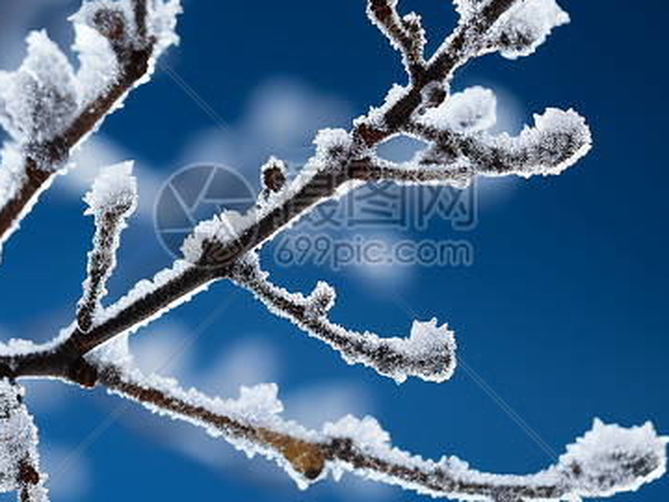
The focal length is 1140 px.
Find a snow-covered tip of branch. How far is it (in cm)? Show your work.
Location: (383, 458)
Endpoints: (99, 380), (651, 480)
Size in the image = sqrt((651 - 99)**2 + (480 - 380)**2) = 561 px
True size ~ 7.0 cm
Depth = focal length * true size / size in the image = 1140 * 7.0 / 561 = 14.2 cm
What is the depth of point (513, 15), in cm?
13.4
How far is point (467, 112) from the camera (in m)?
0.142
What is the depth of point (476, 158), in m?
0.138
